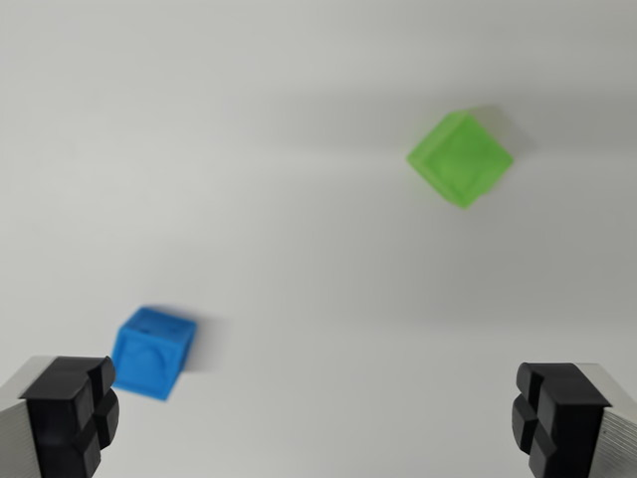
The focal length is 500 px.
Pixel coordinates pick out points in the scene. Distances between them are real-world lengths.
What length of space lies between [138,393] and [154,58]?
284 mm

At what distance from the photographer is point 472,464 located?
510 mm

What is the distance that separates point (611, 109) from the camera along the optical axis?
44.4 centimetres

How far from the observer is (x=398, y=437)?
0.501 metres

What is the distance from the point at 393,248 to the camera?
1.518 ft

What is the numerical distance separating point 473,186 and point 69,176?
1.123 ft

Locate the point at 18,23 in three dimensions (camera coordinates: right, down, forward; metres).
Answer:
(-0.251, -0.177, 0.413)

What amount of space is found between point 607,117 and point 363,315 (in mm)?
278

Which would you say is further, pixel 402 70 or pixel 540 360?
pixel 540 360

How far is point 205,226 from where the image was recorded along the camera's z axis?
0.452 meters

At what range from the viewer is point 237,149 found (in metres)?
0.440

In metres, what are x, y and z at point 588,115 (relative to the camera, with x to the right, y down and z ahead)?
(0.230, -0.110, 0.444)

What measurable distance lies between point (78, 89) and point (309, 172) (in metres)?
0.205

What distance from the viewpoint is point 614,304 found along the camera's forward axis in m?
0.481

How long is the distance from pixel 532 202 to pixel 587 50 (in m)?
0.135

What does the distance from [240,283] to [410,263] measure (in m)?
0.158

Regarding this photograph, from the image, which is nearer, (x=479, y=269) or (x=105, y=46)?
(x=105, y=46)

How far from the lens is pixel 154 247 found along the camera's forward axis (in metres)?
0.454

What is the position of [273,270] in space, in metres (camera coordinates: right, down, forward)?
(-0.049, 0.027, 0.462)

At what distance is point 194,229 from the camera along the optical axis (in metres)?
0.452

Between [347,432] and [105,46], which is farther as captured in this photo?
[347,432]
